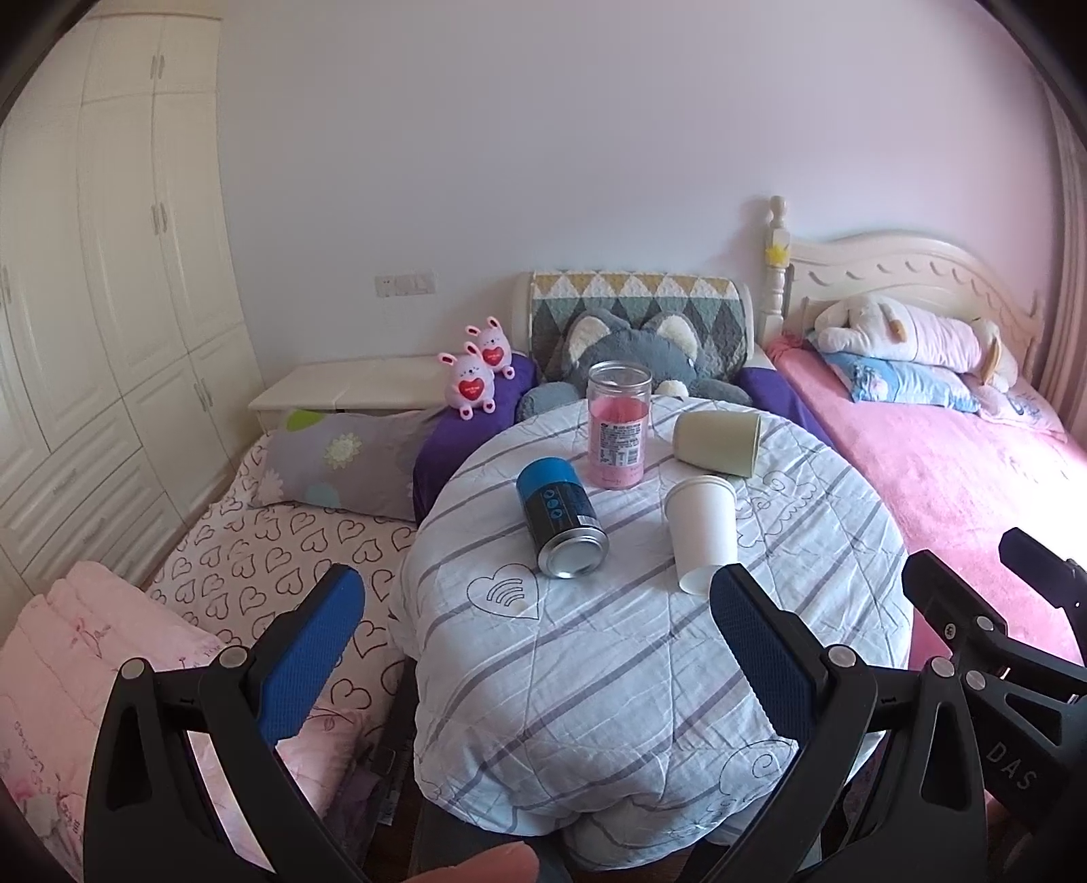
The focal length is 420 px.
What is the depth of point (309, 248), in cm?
145.0
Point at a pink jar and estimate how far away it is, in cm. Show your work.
Location: (617, 425)
Opposite edges: (619, 362), (619, 490)
Size in the image = 490 − 362 = 128 px
Actual size ≈ 14.6 cm
Depth = focal length × actual size / size in the image = 420 × 14.6 / 128 = 47.9 cm
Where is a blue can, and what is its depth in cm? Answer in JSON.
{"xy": [561, 517], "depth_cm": 36.2}
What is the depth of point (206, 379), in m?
1.478
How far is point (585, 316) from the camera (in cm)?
116.7
